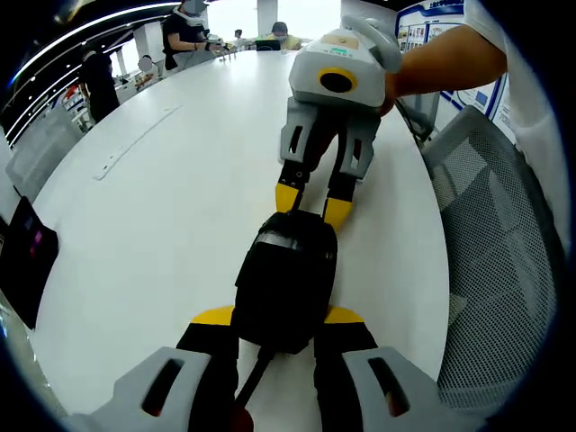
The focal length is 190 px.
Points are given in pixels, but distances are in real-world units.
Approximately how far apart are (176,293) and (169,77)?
48.10 inches

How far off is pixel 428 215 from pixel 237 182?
0.846ft

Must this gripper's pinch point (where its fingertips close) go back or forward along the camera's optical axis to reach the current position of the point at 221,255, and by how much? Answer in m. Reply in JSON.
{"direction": "forward", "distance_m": 0.057}

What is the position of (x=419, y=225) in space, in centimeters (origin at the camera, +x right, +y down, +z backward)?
(17.2, 0.8, -19.5)

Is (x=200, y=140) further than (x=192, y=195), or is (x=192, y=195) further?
(x=200, y=140)

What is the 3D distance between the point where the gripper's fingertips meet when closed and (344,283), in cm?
6.8

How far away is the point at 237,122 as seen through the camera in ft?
1.029

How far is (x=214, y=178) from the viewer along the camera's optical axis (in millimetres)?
229

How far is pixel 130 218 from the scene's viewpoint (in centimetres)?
19.3

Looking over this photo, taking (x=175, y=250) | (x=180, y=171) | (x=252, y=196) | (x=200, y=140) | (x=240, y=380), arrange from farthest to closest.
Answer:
(x=200, y=140)
(x=180, y=171)
(x=252, y=196)
(x=175, y=250)
(x=240, y=380)

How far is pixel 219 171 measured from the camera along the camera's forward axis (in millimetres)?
236

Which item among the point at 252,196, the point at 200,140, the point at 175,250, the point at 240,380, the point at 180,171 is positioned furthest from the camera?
the point at 200,140

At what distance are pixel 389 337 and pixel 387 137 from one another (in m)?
0.338

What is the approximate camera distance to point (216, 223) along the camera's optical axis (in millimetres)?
192

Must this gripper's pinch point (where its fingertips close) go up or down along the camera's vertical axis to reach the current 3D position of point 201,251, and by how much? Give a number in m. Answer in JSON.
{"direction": "up", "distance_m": 0.027}

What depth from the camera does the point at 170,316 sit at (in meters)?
0.135

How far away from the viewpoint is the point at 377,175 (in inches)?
9.42

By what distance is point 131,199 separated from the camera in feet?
0.690

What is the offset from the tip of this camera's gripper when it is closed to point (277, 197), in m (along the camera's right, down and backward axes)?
(-0.009, -0.078, -0.058)

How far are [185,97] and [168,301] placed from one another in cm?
56.6

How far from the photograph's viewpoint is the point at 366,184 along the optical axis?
0.228 m

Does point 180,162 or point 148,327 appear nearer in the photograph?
point 148,327

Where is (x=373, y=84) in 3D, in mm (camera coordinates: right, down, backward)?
(62, -94, -97)

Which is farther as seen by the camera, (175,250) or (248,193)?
(248,193)

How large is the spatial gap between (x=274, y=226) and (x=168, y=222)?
16.3 centimetres

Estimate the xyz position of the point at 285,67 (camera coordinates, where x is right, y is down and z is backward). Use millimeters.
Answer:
(12, -659, -639)

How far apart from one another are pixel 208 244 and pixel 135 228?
0.110 meters
